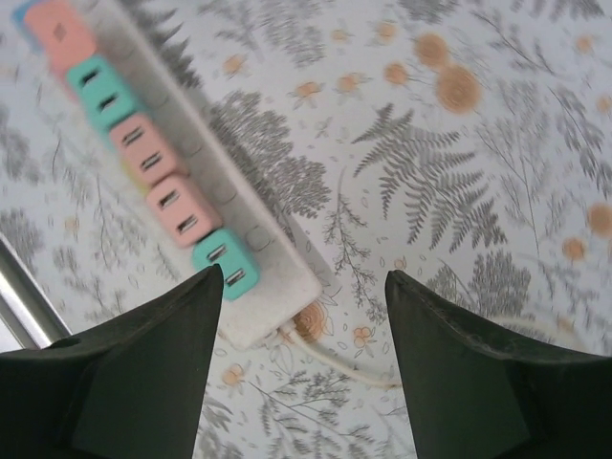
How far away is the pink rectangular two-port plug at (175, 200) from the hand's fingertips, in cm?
Distance is 11.0 cm.
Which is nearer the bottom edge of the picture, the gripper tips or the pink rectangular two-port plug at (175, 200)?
The gripper tips are closer to the bottom edge than the pink rectangular two-port plug at (175, 200).
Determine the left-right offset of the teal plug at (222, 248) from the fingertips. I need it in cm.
Best guess: 5.0 cm to the left.
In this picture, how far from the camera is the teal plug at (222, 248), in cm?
I'd estimate 22.6 cm.
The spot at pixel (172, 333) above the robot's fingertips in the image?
No.
